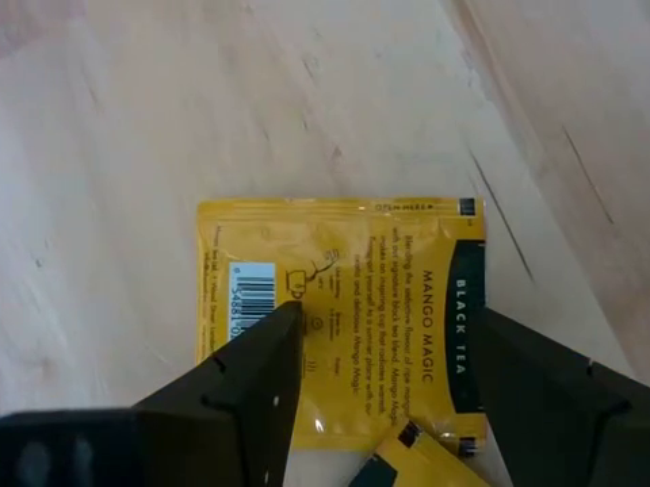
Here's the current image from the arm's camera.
Question: the depth at the spot at pixel (641, 452) in millimetres? Just the number.
Answer: 50

Question: the depth at the yellow sachet seen at (369, 292) in millimetres? Just the number.
Answer: 111

Question: the depth at the spot at pixel (64, 245) in millimetres? Just the number.
Answer: 129

Question: the depth at the spot at pixel (394, 95) in millimetres? Just the number.
Answer: 116

Question: the depth at the spot at pixel (48, 95) in millimetres? Just the number.
Answer: 132

Question: the depth at the spot at pixel (623, 45) in millimetres? Just the number.
Answer: 107

Question: How much distance separates the camera from the spot at pixel (144, 207) in millimetres? Just the number.
Answer: 125

